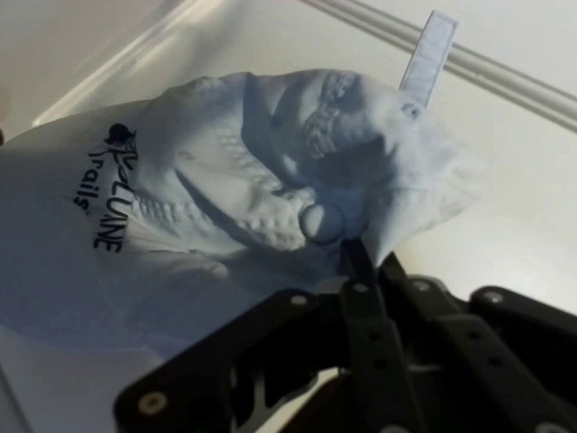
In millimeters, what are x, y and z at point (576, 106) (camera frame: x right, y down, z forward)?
(198, -76, 306)

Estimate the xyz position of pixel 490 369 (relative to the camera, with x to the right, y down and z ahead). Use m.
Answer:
(0.039, 0.030, 0.086)

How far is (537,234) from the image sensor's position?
28.5 centimetres

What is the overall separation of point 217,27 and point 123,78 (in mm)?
107

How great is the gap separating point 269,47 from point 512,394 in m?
0.390

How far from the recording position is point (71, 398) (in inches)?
11.78

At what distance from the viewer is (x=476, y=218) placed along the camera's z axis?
0.981 ft

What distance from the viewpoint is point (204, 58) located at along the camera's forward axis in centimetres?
42.7

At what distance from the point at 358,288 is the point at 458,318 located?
0.099 ft

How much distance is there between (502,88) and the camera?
331 mm

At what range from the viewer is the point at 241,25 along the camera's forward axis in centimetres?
43.7

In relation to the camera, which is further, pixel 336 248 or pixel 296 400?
pixel 336 248

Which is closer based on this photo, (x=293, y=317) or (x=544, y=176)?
(x=293, y=317)

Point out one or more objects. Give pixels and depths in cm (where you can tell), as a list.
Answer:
- strap (429, 57)
- bill (29, 240)
- white billed cap (185, 210): 16.3 cm

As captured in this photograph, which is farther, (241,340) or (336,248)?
(336,248)

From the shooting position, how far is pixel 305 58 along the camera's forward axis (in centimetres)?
39.6

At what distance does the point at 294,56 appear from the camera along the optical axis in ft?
1.315

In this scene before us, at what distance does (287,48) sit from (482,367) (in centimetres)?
37.2
